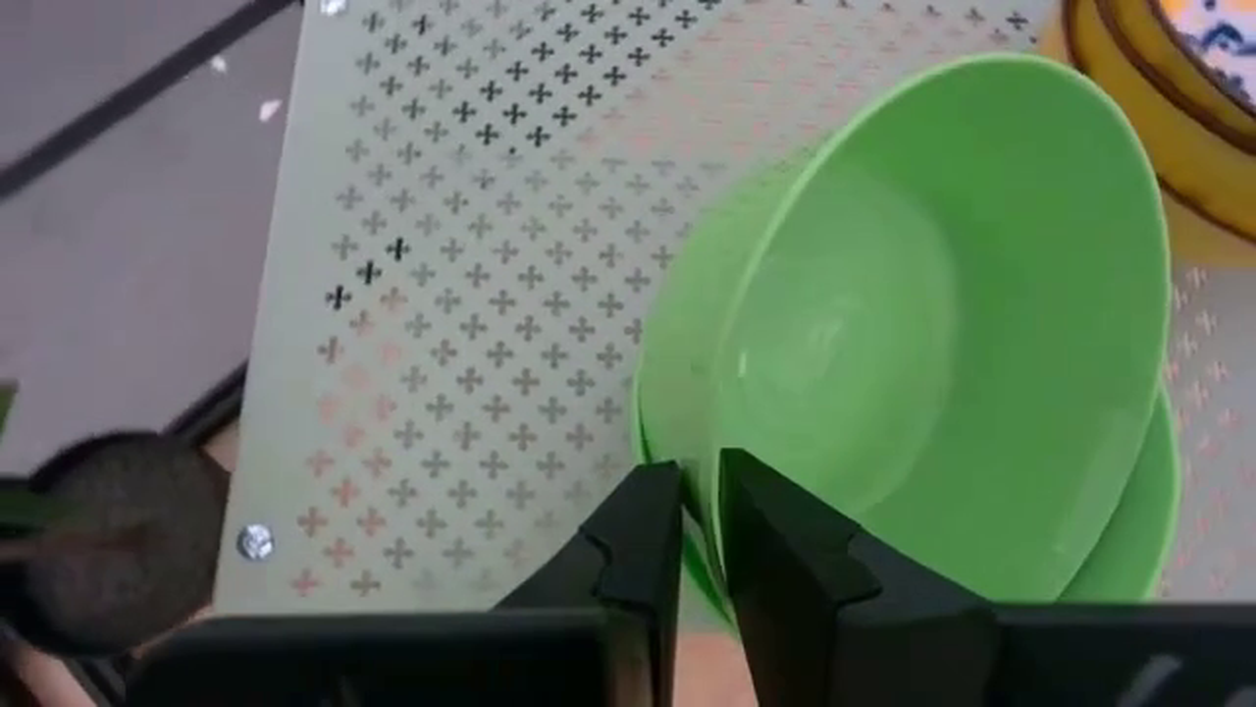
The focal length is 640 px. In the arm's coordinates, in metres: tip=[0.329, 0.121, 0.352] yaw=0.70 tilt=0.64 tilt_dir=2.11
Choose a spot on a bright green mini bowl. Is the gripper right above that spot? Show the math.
Bright green mini bowl: pixel (917, 326)
Going straight down, the gripper lands at: (642, 498)
Offset right in the picture ≈ 0.068 m
Offset up in the picture ≈ 0.042 m
Picture right, in the arm's axes = (cos(yaw), sin(yaw)) = (cos(0.70), sin(0.70)) = (0.765, 0.644)
Picture up, in the arm's axes = (-sin(yaw), cos(yaw)) = (-0.644, 0.765)
Move = offset right × picture right + offset up × picture up = 0.068 × (0.765, 0.644) + 0.042 × (-0.644, 0.765) = (0.025, 0.076) m
New position = tip + move = (0.329, 0.121) + (0.025, 0.076) = (0.354, 0.197) m
Distance to move = √(0.025² + 0.076²) = 0.080 m
Lined up (within 0.02 m)? 0.080 ≥ 0.02, so no
